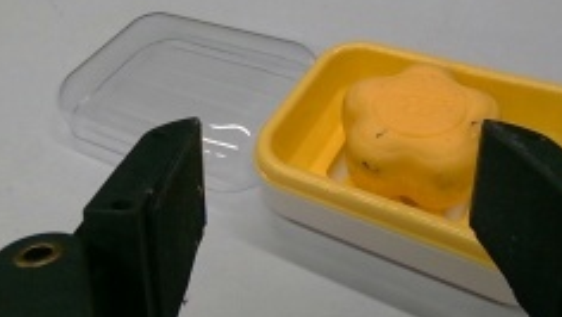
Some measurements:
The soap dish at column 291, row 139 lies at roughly 22.7 cm from the camera.
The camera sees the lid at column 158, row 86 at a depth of 30.6 cm.
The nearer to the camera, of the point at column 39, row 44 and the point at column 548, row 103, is the point at column 548, row 103.
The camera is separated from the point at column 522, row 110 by 22.2 cm.
